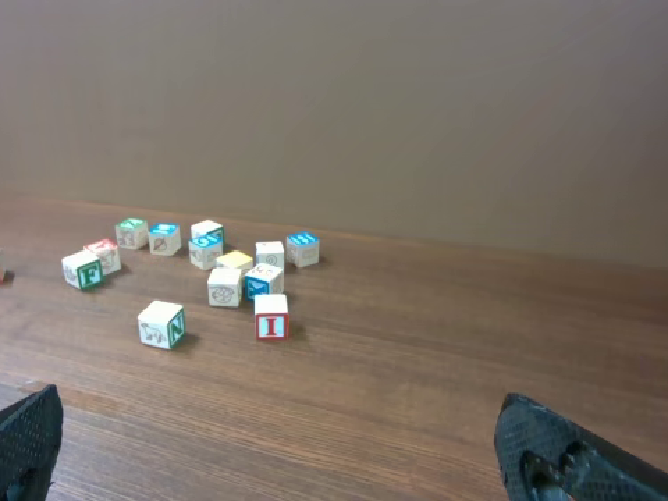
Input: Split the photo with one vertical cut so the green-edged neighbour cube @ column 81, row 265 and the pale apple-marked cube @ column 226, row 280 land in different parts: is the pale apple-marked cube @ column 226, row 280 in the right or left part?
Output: right
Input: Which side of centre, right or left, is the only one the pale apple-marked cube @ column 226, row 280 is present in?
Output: left
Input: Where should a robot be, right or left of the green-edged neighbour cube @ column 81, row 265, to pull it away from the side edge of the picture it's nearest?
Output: right
